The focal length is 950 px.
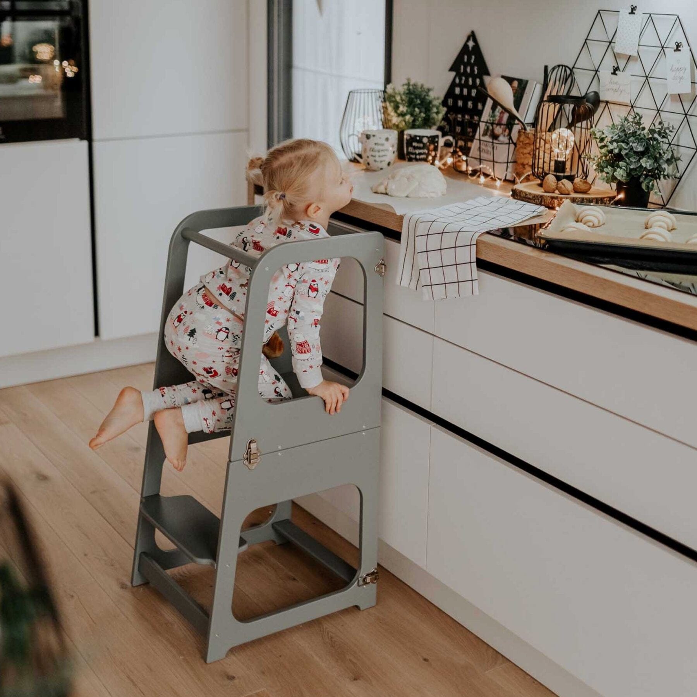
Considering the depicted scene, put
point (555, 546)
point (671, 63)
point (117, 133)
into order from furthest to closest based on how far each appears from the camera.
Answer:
point (117, 133) → point (671, 63) → point (555, 546)

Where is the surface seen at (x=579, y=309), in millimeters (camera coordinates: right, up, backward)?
(392, 65, -1606)

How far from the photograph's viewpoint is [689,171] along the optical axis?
2.09 m

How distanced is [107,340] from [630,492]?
7.64ft

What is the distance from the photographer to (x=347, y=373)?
7.34 ft

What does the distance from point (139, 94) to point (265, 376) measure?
1575 millimetres

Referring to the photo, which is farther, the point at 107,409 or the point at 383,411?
the point at 107,409

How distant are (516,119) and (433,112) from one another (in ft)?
0.87

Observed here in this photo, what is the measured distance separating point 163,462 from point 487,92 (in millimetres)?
1218

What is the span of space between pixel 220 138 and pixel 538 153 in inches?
58.8

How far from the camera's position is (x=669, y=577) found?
4.99 ft

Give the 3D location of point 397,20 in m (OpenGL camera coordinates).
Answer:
(0.15, 1.00, -2.88)

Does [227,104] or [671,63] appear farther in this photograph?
[227,104]

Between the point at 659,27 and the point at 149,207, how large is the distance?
183cm

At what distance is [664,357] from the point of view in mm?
1471

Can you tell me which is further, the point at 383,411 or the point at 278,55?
the point at 278,55

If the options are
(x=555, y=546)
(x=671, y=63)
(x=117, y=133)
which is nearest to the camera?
(x=555, y=546)

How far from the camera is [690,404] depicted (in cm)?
144

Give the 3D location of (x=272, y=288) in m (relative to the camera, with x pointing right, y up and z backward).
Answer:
(-0.15, 0.12, -1.86)

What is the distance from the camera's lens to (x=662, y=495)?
59.8 inches

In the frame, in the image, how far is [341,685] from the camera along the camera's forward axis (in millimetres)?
1892

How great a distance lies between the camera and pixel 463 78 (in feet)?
8.69

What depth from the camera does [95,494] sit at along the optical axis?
2.61 meters
